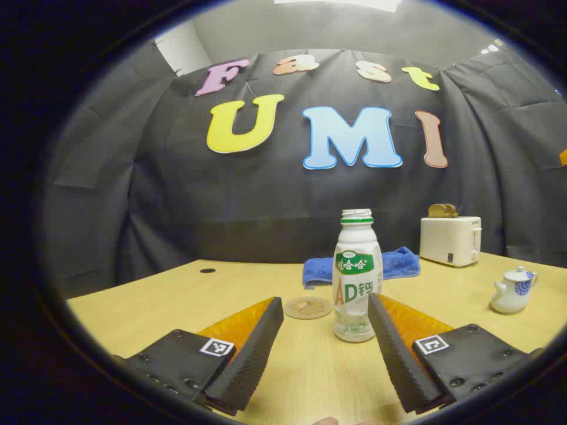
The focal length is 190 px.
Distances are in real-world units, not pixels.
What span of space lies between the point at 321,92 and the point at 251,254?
826mm

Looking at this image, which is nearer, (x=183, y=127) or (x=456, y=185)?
(x=456, y=185)

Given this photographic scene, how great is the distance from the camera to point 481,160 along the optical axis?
0.533 meters

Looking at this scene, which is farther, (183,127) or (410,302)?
(183,127)

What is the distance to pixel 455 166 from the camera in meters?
0.586

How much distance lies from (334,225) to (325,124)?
0.445 metres

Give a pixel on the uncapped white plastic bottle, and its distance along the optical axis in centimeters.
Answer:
[357,275], 19.2 centimeters

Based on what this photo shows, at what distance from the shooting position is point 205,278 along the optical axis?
54.5 centimetres

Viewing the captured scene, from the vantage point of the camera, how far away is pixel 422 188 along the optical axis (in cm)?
60.8

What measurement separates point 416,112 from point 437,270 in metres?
0.785

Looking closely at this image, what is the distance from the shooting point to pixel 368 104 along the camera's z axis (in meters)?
0.642

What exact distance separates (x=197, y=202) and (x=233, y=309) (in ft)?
1.775

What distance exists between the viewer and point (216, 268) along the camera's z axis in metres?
0.658

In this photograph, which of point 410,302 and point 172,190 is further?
point 172,190

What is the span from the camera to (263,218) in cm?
69.8

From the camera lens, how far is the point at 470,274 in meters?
0.295

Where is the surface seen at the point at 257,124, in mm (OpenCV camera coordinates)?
(-123, -404, 700)

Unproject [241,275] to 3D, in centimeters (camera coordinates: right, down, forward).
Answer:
(-14.3, 22.5, 57.1)
